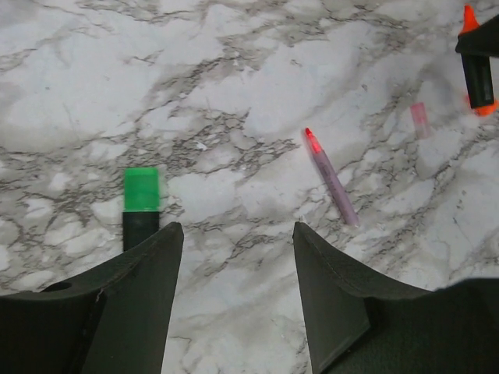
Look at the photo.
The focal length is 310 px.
**Question:** Out of reach or not: with a 0.07m straight-line reach from the fingertips, is the green-ended pen seen at (x=140, y=206) out of reach? Answer yes or no.
**Answer:** Yes

**Question:** Which lateral direction decreases the gripper's distance from the pink pen seen at (x=331, y=177)?
**Answer:** Right

**Question:** Does the gripper overshoot the pink pen seen at (x=331, y=177) with its fingertips when it advances 0.088m in its pointing direction? Answer yes or no.
**Answer:** No

